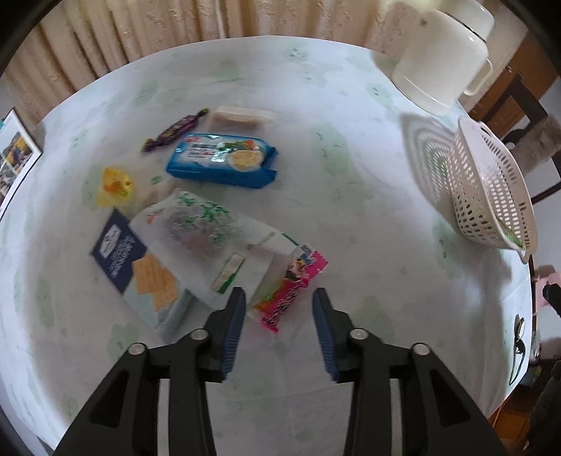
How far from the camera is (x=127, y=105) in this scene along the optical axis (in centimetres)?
21.3

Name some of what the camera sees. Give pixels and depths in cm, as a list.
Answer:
- purple candy (175,130): 18.9 cm
- yellow packet (116,184): 15.1 cm
- blue biscuit pack (223,160): 16.6 cm
- dark blue cracker box (137,267): 13.9 cm
- pale bar (242,118): 18.9 cm
- pink snack packet (289,291): 15.1 cm

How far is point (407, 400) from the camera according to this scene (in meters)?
0.049

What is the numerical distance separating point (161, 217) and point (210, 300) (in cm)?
7.2

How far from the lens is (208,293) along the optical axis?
134mm

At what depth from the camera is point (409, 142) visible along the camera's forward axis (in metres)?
0.218

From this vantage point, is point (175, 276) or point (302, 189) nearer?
point (175, 276)

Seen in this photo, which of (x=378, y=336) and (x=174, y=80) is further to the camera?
(x=174, y=80)

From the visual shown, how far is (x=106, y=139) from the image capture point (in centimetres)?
19.5

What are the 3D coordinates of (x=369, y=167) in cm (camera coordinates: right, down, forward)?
(9.2, -7.3, 20.0)

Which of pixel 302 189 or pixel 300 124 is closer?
pixel 302 189

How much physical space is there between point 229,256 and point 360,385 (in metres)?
0.115

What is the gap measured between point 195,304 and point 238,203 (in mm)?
91

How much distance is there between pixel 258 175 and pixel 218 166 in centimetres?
3.3

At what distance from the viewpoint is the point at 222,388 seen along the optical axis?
0.449ft

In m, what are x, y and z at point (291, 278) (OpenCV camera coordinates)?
(0.008, 0.028, 0.152)

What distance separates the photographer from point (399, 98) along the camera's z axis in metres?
0.247

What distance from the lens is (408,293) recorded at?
166mm
